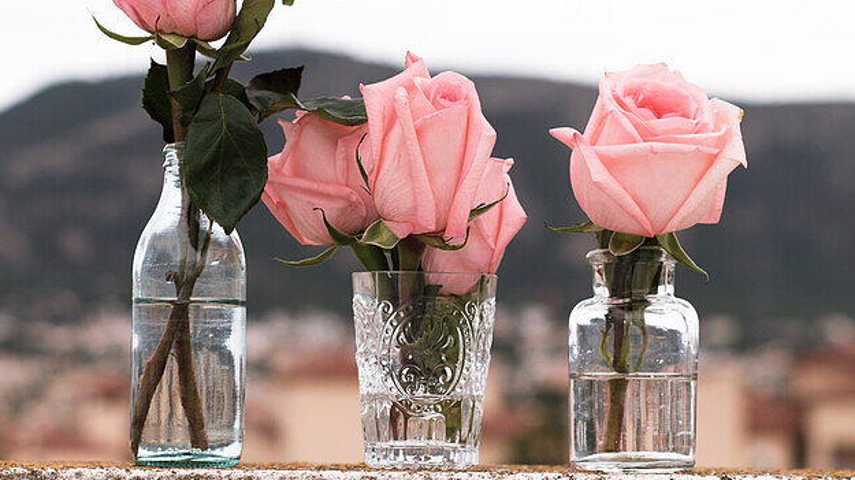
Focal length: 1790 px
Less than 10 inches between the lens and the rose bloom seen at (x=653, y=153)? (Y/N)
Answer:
N.
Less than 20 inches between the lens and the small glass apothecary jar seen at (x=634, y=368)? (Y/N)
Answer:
N.
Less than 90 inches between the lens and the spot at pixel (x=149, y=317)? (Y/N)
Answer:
Y.
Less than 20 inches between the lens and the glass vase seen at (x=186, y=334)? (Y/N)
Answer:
N.
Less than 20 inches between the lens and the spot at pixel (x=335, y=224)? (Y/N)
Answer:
N.
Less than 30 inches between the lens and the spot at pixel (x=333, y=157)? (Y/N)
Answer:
N.
